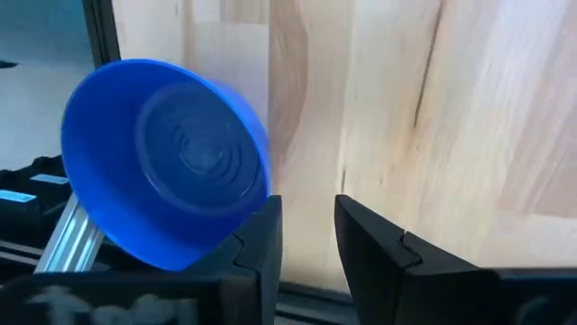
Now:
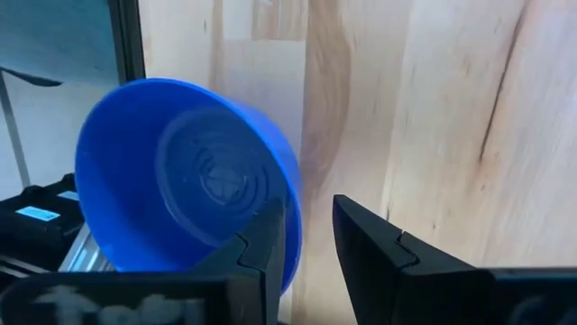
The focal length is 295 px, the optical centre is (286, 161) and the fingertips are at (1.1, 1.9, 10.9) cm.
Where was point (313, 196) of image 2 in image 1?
[279, 163]
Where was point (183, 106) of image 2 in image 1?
[159, 85]
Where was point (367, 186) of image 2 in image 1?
[325, 150]
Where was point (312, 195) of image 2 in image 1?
[279, 161]
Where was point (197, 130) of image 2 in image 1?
[174, 107]
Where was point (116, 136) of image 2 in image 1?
[99, 116]
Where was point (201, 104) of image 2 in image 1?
[177, 82]
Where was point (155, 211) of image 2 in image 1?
[139, 186]
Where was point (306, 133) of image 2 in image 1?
[272, 107]
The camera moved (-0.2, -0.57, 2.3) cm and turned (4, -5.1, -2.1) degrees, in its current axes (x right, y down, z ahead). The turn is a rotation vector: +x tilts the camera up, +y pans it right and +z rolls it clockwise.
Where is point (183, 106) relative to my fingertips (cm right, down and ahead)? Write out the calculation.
Same point in image 1: (159, 85)
Lens distortion: small
Corrected for the turn = (159, 85) rotated by (-4, 5.1, 2.1) degrees = (193, 105)
Shift in x = 193 - 183 = 10 px
Pixels from centre = 193 - 286 = -93 px
Depth = (focal length * move right - pixels from centre * move ahead) / shift = (295 * (-0.2) - (-93) * 2.3) / 10 = (-59 - (-213.9)) / 10 = 154.9 / 10 = 15.5 cm
Right of the camera = (x - centre x) * depth / focal length = (183 - 286) * 15.5 / 295 = -5.4 cm
Down from the camera = (y - centre y) * depth / focal length = (106 - 161) * 15.5 / 295 = -2.9 cm
From the fingertips = (right, down, depth) - fingertips = (-5.4, -2.9, 15.5) - (1.1, 1.9, 10.9) = (-6.5, -4.8, 4.6) cm
Is that point where the fingertips would close? no
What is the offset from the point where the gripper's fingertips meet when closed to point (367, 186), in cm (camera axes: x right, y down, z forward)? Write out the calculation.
Same point in image 1: (325, 150)
Lens distortion: small
Corrected for the turn = (325, 150) rotated by (-4, 5.1, 2.1) degrees = (352, 173)
Shift in x = 352 - 367 = -15 px
Pixels from centre = 352 - 286 = 66 px
Depth = (focal length * move right - pixels from centre * move ahead) / shift = (295 * (-0.2) - 66 * 2.3) / (-15) = (-59 - 151.8) / (-15) = -210.8 / (-15) = 14.1 cm
Right of the camera = (x - centre x) * depth / focal length = (367 - 286) * 14.1 / 295 = 3.9 cm
Down from the camera = (y - centre y) * depth / focal length = (186 - 161) * 14.1 / 295 = 1.2 cm
From the fingertips = (right, down, depth) - fingertips = (3.9, 1.2, 14.1) - (1.1, 1.9, 10.9) = (2.8, -0.7, 3.2) cm
Is that point where the fingertips would close? no
